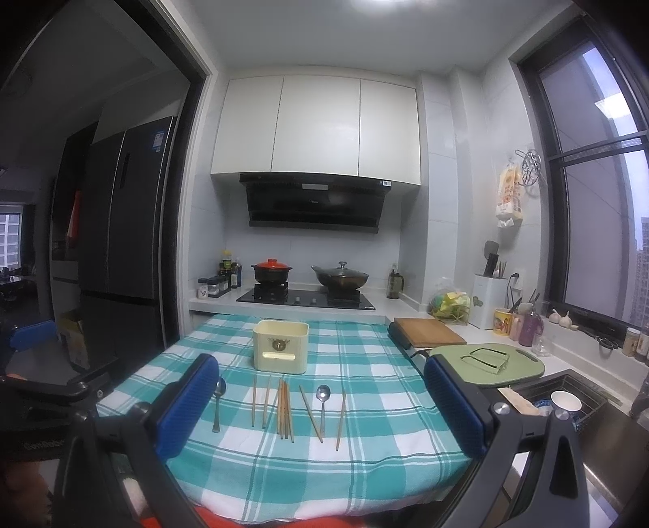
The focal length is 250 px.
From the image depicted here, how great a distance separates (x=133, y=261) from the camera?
110.5 cm

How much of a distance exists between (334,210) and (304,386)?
1186 mm

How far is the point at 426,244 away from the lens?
4.070 ft

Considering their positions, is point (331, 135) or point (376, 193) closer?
point (331, 135)

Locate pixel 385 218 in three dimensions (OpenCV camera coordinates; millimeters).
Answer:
(467, -444, 1702)

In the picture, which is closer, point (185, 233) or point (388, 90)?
point (185, 233)

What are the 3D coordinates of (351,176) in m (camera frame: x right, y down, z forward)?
(0.176, -0.583, 1.308)

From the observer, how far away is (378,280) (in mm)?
1757

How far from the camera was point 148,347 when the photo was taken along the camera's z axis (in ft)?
3.791

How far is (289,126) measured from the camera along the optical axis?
4.123 feet

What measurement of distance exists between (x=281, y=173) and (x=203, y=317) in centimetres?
89.4

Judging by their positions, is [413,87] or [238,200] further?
[238,200]

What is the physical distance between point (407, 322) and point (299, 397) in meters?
0.623

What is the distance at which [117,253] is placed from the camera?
3.610 ft

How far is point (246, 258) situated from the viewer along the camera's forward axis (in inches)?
68.34

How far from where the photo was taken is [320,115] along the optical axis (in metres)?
1.248

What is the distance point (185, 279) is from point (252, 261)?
0.641 m

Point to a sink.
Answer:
(607,450)

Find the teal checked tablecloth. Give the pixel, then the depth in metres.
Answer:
(365, 459), 0.368 metres

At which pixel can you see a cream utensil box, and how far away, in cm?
(281, 345), 68.4 cm
